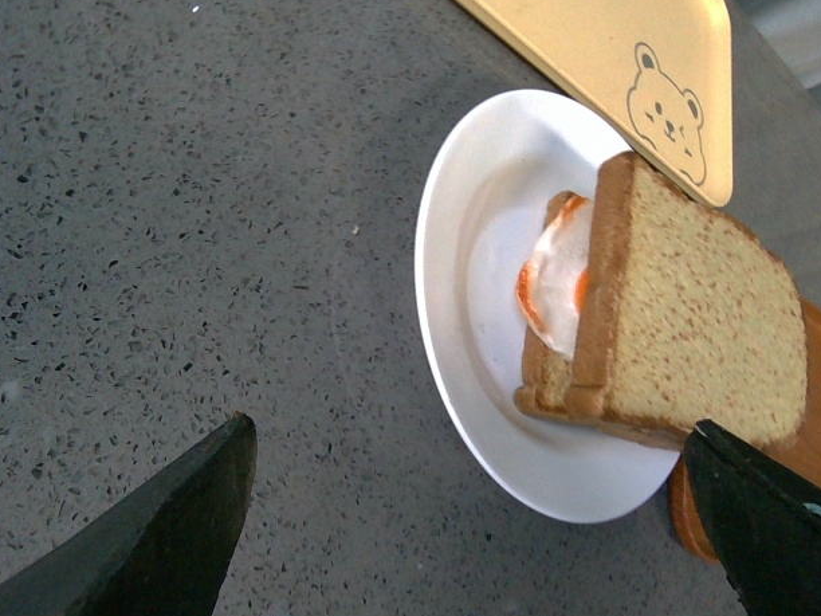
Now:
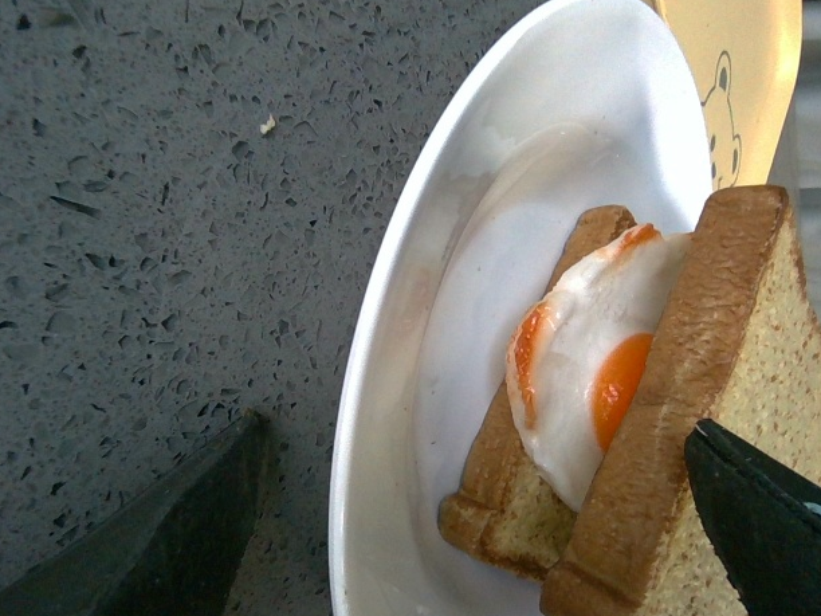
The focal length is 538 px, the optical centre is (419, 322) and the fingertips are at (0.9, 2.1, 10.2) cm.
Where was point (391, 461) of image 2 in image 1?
[470, 375]
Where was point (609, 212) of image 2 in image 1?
[559, 197]
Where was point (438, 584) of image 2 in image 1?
[521, 432]
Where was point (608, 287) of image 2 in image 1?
[565, 241]
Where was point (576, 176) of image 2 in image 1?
[529, 186]
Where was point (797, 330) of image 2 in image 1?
[691, 222]
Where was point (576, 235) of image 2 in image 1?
[547, 217]
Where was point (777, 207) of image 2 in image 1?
[627, 162]
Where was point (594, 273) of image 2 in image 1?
[551, 235]
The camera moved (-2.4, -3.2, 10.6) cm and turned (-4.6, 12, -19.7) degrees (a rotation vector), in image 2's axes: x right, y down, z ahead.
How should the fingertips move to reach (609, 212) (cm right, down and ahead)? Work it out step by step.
Match in image 1: (559, 197)
Lens distortion: small
With the camera's turn undone = (559, 197) rotated by (4.6, -12, 19.7) degrees = (487, 192)
Parallax in x = 487 - 609 = -122 px
Pixels from centre = 487 - 419 = 68 px
Depth = (focal length × move right - pixels from centre × move ahead) / parallax = (538 × (-2.4) - 68 × 10.6) / (-122) = (-1291.2 - 720.8) / (-122) = -2012 / (-122) = 16.5 cm
Right of the camera = (x - centre x) × depth / focal length = (609 - 419) × 16.5 / 538 = 5.8 cm
Down from the camera = (y - centre y) × depth / focal length = (212 - 322) × 16.5 / 538 = -3.4 cm
From the fingertips = (right, down, depth) - fingertips = (5.8, -3.4, 16.5) - (0.9, 2.1, 10.2) = (4.9, -5.5, 6.3) cm
Is that point where the fingertips would close? no
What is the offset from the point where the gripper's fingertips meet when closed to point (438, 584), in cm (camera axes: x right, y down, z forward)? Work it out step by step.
Match in image 1: (521, 432)
Lens distortion: small
With the camera's turn undone = (521, 432) rotated by (4.6, -12, 19.7) degrees = (374, 396)
Parallax in y = 396 - 584 = -188 px
Pixels from centre = 396 - 322 = 74 px
Depth = (focal length × move down - pixels from centre × move ahead) / parallax = (538 × (-3.2) - 74 × 10.6) / (-188) = (-1721.6 - 784.4) / (-188) = -2506 / (-188) = 13.3 cm
Right of the camera = (x - centre x) × depth / focal length = (438 - 419) × 13.3 / 538 = 0.5 cm
Down from the camera = (y - centre y) × depth / focal length = (584 - 322) × 13.3 / 538 = 6.5 cm
From the fingertips = (right, down, depth) - fingertips = (0.5, 6.5, 13.3) - (0.9, 2.1, 10.2) = (-0.4, 4.4, 3.1) cm
Is that point where the fingertips would close? no
